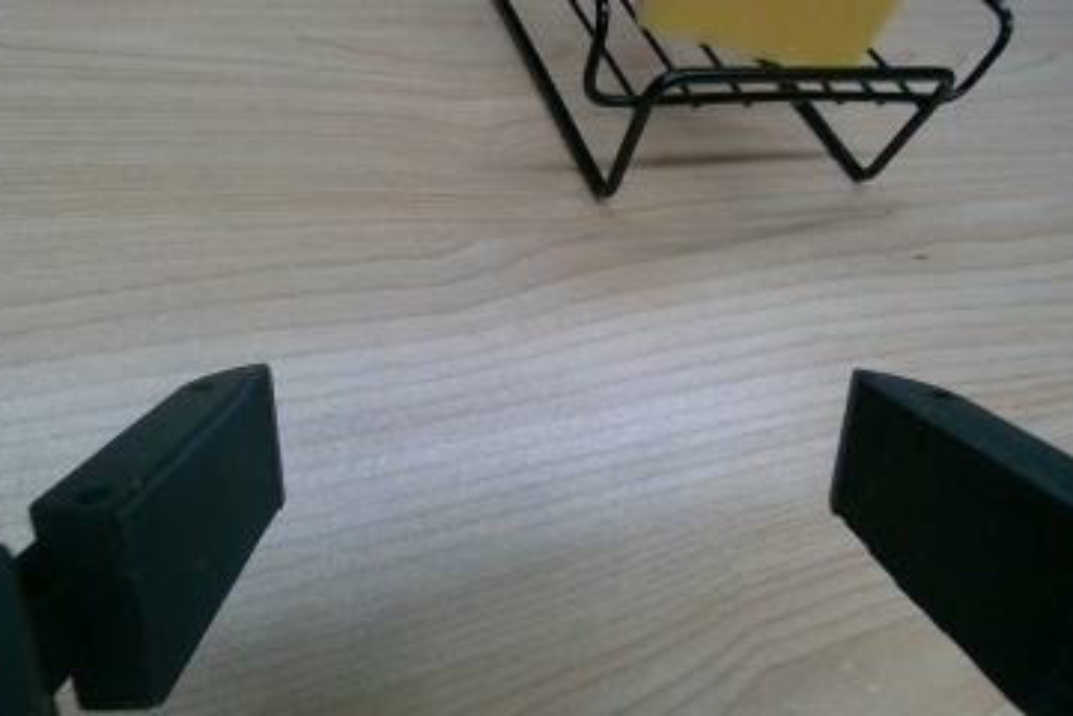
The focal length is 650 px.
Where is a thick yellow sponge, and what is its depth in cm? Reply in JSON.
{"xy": [788, 31], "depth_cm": 18.6}
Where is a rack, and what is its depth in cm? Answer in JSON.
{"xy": [800, 90], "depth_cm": 18.6}
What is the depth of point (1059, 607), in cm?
6.0
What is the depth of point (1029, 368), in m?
0.197
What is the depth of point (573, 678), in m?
0.124
